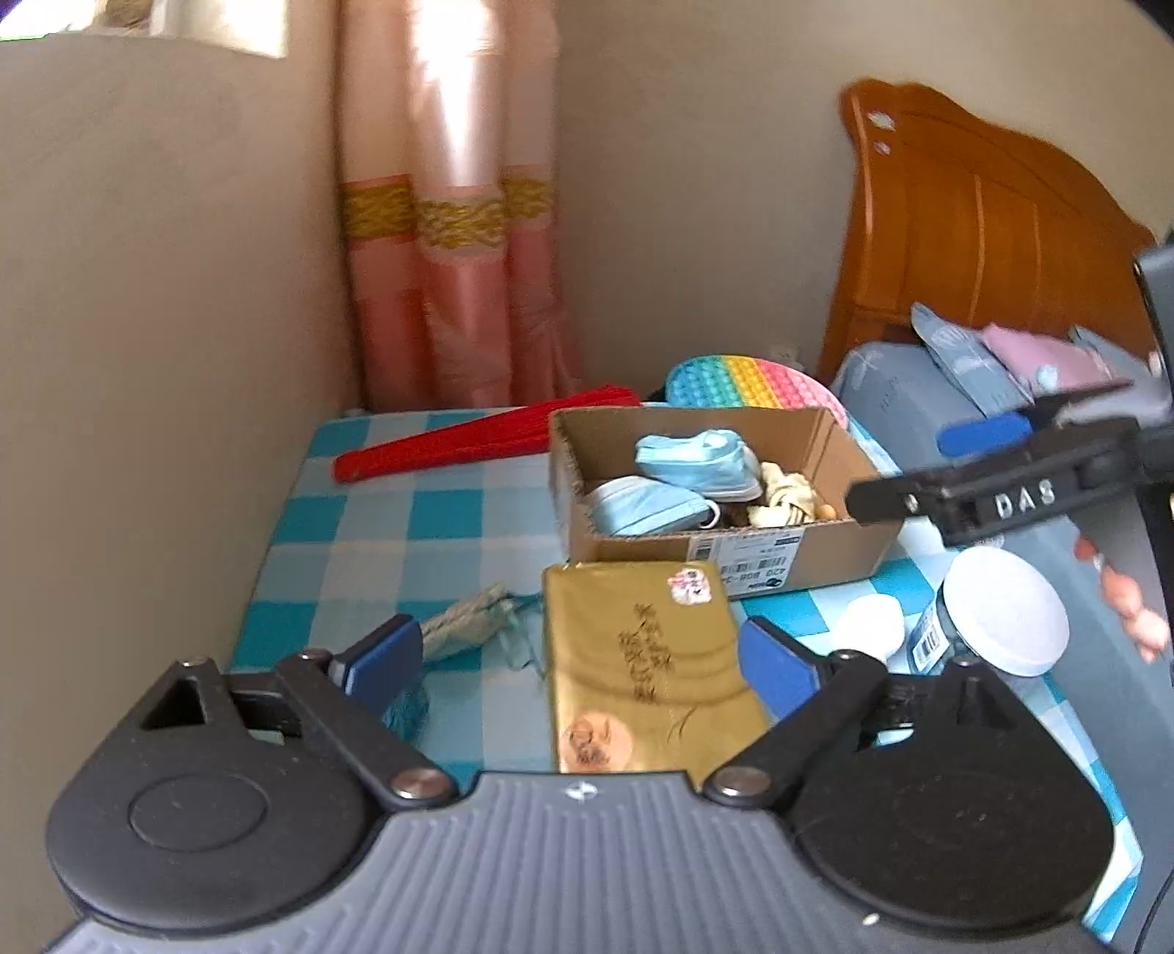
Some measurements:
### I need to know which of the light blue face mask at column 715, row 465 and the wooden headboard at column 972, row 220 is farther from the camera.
The wooden headboard

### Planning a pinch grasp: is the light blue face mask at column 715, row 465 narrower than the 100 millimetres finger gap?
Yes

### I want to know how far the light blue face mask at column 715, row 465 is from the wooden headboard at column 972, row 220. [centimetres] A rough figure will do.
118 centimetres

